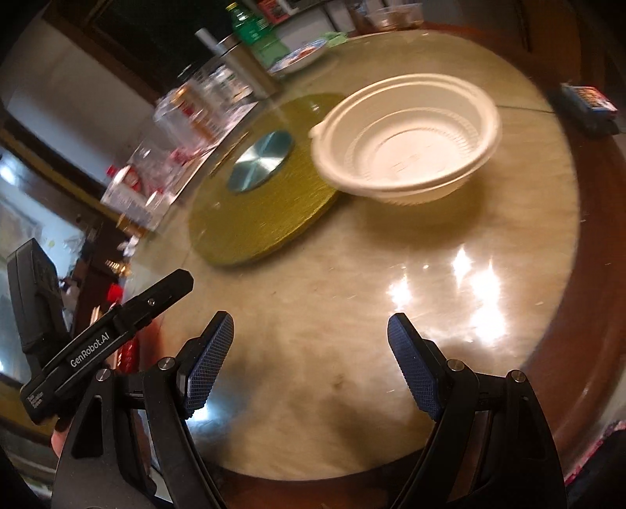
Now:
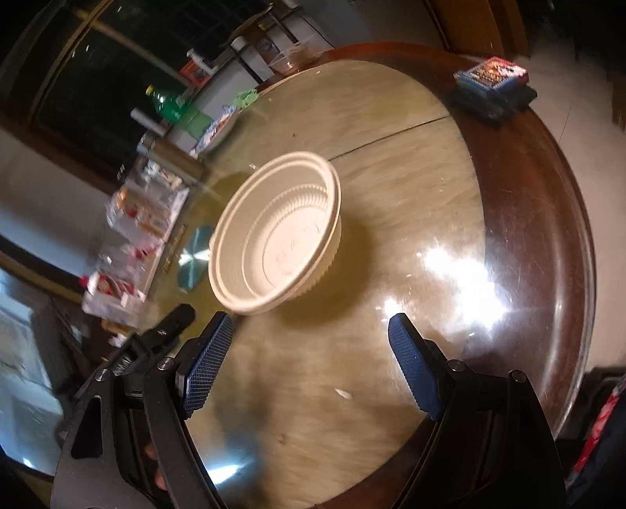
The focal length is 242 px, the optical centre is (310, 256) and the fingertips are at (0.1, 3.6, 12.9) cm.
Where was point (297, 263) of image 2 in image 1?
[411, 175]
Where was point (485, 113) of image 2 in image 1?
[583, 123]
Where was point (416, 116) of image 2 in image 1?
[523, 100]
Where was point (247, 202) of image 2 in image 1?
[372, 100]
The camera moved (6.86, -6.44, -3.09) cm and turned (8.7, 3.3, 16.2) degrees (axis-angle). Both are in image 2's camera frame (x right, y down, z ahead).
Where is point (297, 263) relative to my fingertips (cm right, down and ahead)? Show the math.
Match in image 1: (411, 175)
Lens distortion: too large to triangulate
Depth ≈ 21.5 cm
Right of the camera = (x − centre x) × depth ÷ focal length = (297 − 310) × 21.5 ÷ 242 = -1.2 cm
Down from the camera = (y − centre y) × depth ÷ focal length = (263 − 256) × 21.5 ÷ 242 = 0.6 cm
Offset = (right, down, depth) − fingertips = (-1.2, 0.6, 21.5) − (0.1, 3.6, 12.9) = (-1.3, -3.0, 8.6) cm
Between the fingers? no
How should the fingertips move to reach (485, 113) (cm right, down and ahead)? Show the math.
Match in image 1: (583, 123)
Lens distortion: too large to triangulate
Depth ≈ 16.7 cm
Right of the camera ≈ 18.2 cm
Down from the camera ≈ -14.7 cm
Offset = (right, down, depth) − fingertips = (18.2, -14.7, 16.7) − (0.1, 3.6, 12.9) = (18.1, -18.3, 3.8) cm
Between the fingers? no
